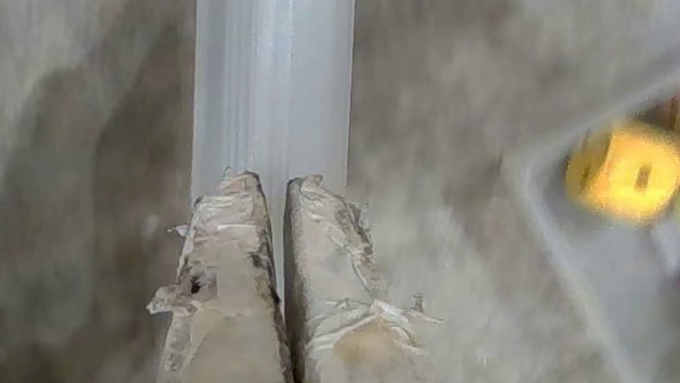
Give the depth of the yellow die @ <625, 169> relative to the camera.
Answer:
45.6 cm
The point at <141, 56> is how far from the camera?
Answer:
45.6 cm
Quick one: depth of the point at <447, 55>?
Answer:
48.0 cm
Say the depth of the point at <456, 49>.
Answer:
48.0 cm
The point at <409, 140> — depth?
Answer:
48.6 cm
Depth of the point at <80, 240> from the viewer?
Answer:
47.1 cm
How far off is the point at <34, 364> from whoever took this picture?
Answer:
48.2 cm
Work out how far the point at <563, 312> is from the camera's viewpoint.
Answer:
51.8 cm
